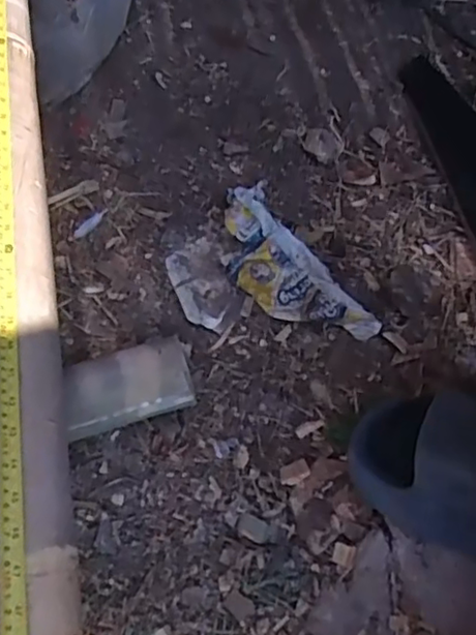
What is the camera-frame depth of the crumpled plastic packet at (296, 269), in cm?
73.3
